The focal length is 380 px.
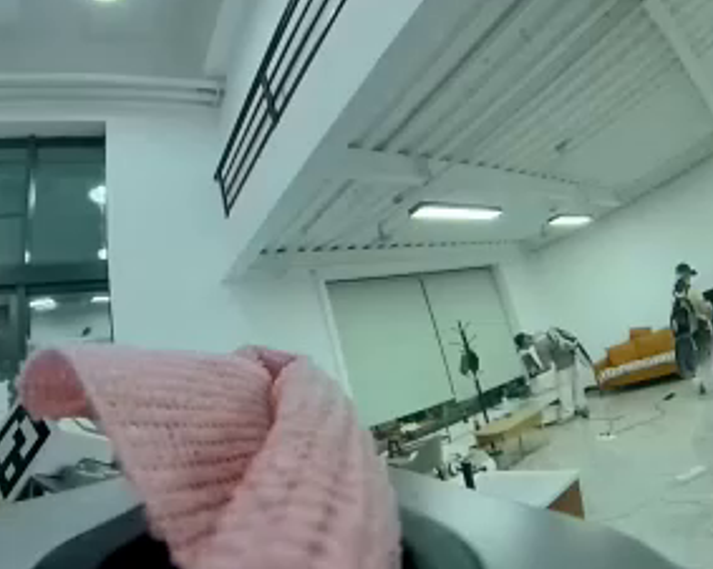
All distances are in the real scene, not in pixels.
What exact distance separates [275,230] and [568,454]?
12.358 ft

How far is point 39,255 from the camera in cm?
297.7

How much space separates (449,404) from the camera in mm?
5221

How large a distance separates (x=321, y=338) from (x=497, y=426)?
230.1cm

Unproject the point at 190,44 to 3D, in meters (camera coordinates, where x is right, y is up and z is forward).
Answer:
(-1.817, 2.814, 3.620)

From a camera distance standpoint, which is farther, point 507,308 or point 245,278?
point 507,308

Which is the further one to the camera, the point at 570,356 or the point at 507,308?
the point at 507,308

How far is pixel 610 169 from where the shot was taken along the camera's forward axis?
4561 mm

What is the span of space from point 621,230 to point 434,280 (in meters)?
3.221

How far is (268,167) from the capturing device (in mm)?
2670

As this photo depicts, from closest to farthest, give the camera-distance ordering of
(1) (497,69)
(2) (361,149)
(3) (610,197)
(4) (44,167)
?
1. (1) (497,69)
2. (2) (361,149)
3. (4) (44,167)
4. (3) (610,197)

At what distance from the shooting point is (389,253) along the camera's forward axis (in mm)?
5331

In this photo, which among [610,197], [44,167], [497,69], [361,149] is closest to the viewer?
[497,69]

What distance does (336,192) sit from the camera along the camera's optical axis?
3.305 m

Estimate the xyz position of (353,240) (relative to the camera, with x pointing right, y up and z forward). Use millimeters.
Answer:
(-22, 527, 4598)

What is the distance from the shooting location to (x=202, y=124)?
4.202 meters

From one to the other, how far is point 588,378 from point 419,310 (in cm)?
314.3

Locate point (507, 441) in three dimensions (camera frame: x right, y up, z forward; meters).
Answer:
(1.762, -1.778, 4.243)

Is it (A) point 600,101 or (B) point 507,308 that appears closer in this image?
(A) point 600,101

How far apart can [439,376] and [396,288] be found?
4.385 ft

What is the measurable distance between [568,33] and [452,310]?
4238mm

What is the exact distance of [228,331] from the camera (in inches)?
144.39

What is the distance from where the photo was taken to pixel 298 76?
2.387 meters
